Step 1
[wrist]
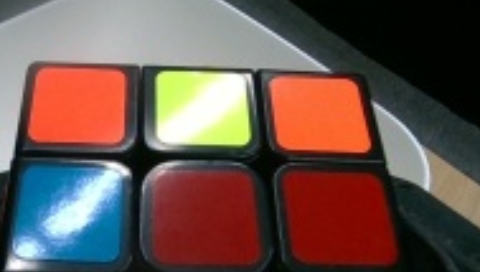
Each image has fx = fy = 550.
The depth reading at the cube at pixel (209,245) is 0.080 m.
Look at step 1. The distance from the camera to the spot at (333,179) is 0.091 m.
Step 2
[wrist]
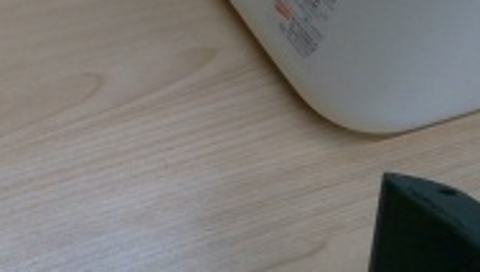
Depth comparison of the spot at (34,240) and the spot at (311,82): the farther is the spot at (311,82).
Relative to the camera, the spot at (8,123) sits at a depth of 0.193 m.
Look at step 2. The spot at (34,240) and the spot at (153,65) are 0.090 m apart.
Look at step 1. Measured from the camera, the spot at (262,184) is 0.088 m away.
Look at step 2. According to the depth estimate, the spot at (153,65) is 0.226 m from the camera.
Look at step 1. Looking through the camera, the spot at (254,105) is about 0.097 m away.
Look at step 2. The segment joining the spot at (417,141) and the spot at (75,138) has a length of 0.133 m.
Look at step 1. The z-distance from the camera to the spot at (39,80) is 0.093 m.
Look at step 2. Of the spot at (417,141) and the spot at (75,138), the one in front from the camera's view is the spot at (75,138).
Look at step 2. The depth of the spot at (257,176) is 0.205 m.
